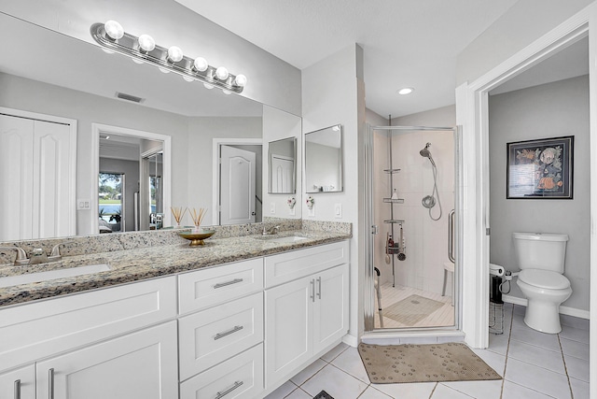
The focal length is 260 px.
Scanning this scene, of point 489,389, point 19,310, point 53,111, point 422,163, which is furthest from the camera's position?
point 422,163

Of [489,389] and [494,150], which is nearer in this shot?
[489,389]

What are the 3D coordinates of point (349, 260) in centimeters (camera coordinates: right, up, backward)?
(41, -49, -212)

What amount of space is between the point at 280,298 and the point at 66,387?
3.13 feet

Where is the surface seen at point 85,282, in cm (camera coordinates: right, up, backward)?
(-72, -28, -89)

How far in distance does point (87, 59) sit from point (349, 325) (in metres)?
2.43

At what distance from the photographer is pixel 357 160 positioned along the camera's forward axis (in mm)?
2084

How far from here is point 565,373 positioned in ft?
5.80

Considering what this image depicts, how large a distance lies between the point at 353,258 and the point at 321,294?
0.44m

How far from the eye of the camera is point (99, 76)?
142 centimetres

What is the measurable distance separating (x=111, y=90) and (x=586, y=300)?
166 inches

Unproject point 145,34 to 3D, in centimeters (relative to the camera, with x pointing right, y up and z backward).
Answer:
(-91, 97, -155)

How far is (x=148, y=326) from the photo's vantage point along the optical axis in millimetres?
1044

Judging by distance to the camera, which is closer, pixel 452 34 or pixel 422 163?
pixel 452 34

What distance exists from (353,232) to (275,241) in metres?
0.65

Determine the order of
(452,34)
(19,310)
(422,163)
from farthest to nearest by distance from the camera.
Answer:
(422,163) → (452,34) → (19,310)

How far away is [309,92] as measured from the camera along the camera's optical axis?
8.03 ft

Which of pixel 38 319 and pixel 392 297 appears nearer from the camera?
pixel 38 319

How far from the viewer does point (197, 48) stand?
5.90 feet

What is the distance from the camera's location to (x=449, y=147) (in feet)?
7.53

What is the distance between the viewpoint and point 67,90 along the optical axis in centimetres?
131

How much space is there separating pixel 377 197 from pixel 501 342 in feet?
5.09

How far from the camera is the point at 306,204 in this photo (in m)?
2.45
